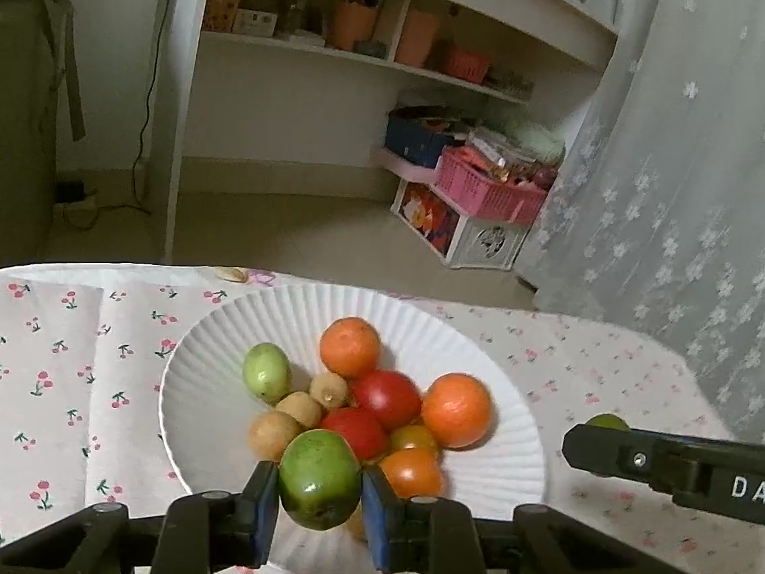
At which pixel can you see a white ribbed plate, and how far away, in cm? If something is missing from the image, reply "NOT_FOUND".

(214, 364), 27 centimeters

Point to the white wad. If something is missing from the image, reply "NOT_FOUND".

NOT_FOUND

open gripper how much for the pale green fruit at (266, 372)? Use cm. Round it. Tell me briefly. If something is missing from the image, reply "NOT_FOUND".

3 centimeters wide.

